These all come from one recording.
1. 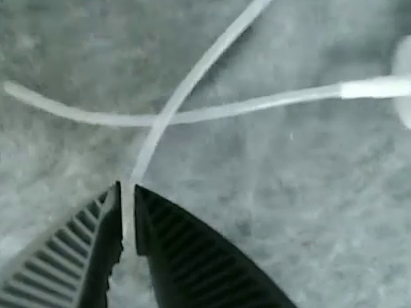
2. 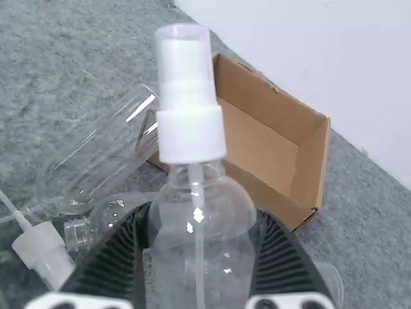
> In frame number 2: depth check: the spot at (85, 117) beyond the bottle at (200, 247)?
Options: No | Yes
Yes
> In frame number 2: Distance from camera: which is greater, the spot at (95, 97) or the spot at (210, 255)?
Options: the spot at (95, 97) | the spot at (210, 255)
the spot at (95, 97)
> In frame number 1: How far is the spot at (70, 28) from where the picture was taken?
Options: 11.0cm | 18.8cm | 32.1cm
11.0cm
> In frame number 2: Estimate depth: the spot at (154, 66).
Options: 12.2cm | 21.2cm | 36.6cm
36.6cm
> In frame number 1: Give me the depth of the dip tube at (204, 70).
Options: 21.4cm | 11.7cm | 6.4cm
11.7cm
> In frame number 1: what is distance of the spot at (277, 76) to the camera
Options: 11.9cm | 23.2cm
11.9cm
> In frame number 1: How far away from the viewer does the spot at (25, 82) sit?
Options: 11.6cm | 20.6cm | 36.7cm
11.6cm
